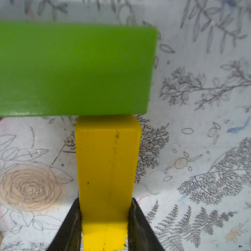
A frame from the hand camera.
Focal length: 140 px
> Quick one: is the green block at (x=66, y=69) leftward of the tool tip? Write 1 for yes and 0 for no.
1
